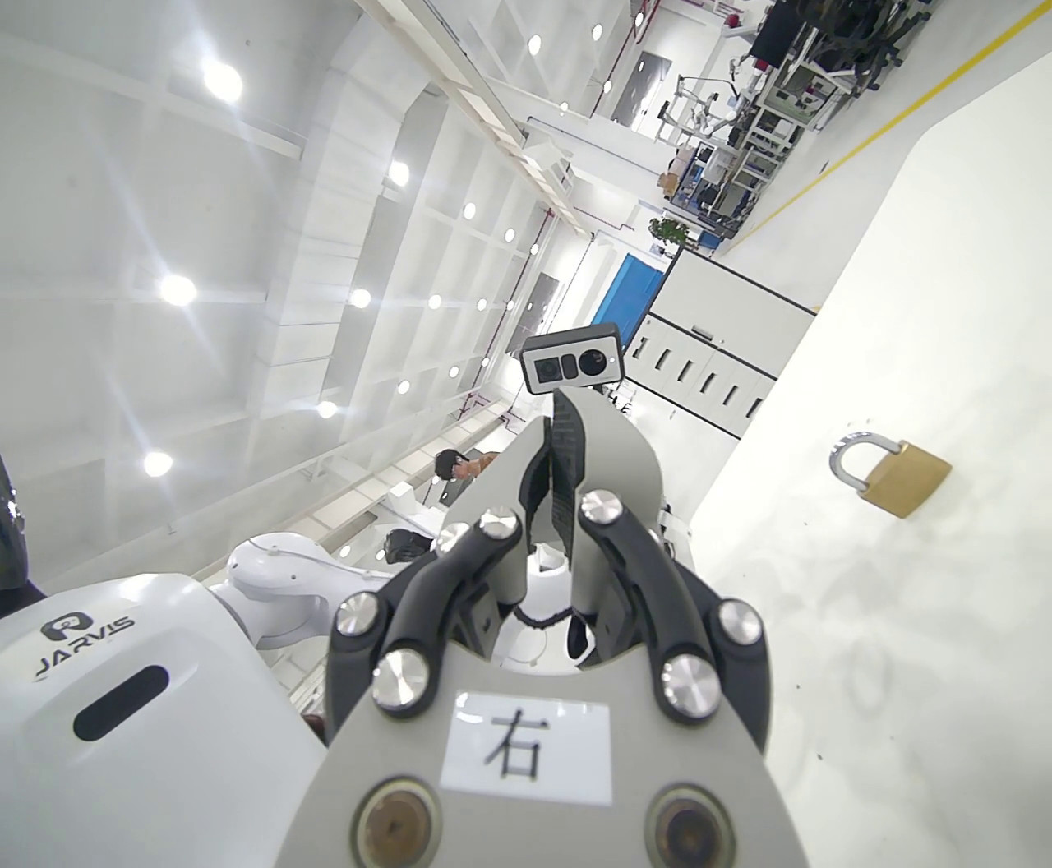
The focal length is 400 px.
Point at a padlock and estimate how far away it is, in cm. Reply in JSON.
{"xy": [907, 474], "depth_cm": 23.2}
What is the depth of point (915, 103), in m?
2.107
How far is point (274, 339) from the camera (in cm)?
320.3
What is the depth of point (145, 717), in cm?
26.2
